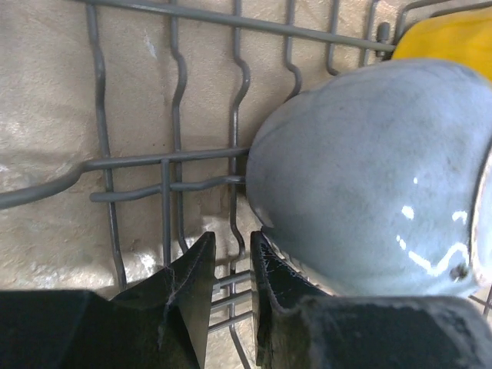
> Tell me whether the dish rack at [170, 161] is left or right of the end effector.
left
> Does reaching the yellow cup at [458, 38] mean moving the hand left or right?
right
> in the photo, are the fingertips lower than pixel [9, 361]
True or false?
false
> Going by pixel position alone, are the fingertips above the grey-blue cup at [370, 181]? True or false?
false
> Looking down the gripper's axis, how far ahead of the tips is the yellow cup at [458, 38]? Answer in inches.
around 2.9 in
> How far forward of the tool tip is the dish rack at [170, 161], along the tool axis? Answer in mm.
around 17 mm
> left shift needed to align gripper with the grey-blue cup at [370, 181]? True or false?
false
